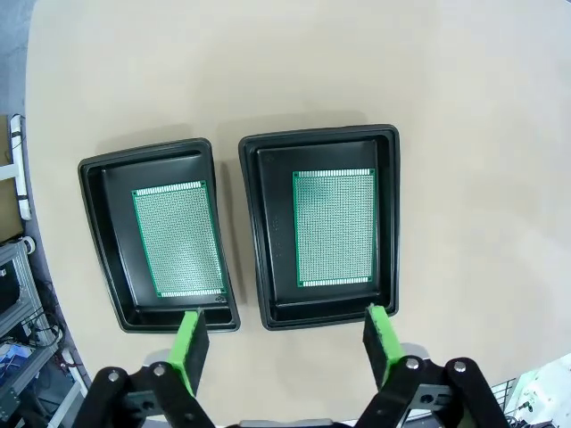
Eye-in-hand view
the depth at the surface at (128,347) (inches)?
approx. 14in
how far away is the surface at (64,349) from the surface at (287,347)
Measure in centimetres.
approx. 176cm
